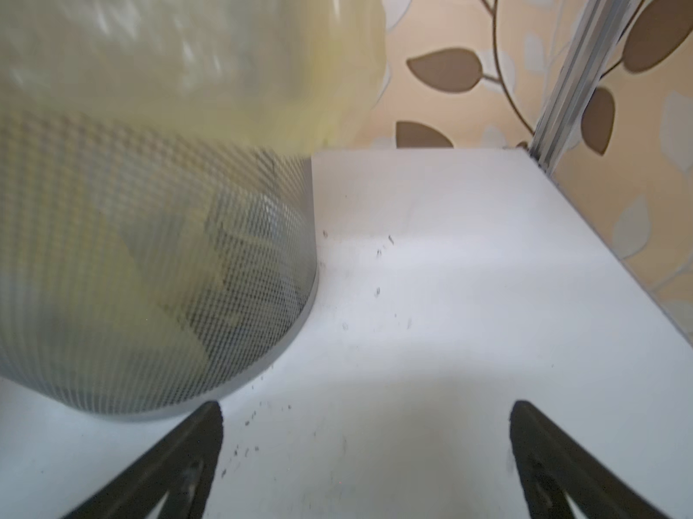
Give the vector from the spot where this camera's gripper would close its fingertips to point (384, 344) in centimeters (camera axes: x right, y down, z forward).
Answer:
(2.4, 1.1, 12.5)

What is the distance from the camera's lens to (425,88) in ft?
1.35

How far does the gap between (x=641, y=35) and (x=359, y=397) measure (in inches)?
16.55

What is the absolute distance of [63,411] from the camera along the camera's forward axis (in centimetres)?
19.9

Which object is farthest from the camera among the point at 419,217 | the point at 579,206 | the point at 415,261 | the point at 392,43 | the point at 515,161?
the point at 515,161

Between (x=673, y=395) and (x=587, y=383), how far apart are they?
0.06 metres

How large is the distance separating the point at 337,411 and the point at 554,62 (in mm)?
491

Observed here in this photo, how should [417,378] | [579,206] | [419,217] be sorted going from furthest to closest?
[579,206], [419,217], [417,378]

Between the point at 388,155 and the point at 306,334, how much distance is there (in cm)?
30.4

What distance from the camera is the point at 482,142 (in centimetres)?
45.6

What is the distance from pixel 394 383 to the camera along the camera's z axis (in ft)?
0.66

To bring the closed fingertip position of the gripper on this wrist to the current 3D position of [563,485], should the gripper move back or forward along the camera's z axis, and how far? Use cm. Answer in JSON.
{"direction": "back", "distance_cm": 3.6}

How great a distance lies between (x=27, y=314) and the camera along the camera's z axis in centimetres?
12.3

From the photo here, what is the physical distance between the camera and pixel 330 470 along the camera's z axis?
0.17m

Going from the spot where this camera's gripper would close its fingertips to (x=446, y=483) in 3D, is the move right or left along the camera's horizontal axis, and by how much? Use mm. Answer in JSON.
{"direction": "right", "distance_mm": 50}

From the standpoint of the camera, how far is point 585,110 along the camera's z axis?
0.34 meters

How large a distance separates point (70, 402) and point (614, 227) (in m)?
0.49

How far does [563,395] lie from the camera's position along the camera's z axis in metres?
0.19

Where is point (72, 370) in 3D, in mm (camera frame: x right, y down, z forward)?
(-138, 52, 156)

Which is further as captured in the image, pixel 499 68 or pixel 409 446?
pixel 499 68

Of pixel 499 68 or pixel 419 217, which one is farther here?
pixel 499 68

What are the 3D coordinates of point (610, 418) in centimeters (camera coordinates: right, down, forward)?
(17.1, 9.6, 18.0)

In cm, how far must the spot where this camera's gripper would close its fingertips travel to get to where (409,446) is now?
10.3

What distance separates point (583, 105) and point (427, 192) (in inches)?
8.33

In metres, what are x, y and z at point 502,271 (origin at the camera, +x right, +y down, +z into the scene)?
(0.148, 0.010, 0.268)

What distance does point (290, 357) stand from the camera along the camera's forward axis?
217 mm
